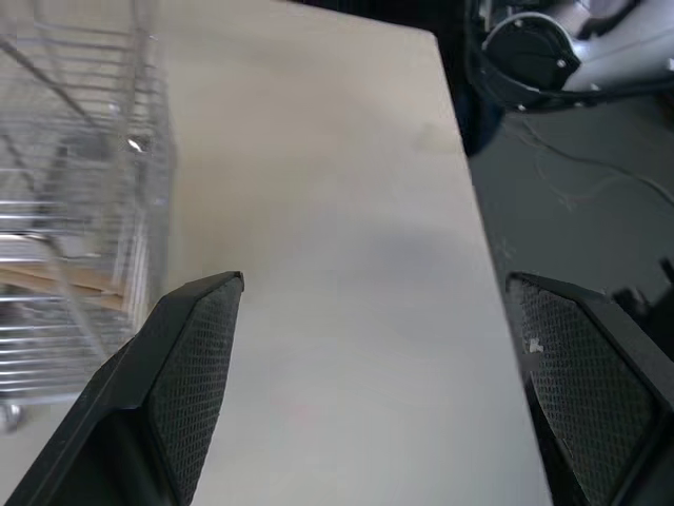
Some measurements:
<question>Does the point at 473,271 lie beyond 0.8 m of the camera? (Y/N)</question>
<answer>N</answer>
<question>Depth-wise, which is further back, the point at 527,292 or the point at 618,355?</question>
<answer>point at 527,292</answer>
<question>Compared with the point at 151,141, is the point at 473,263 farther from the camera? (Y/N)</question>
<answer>Y</answer>
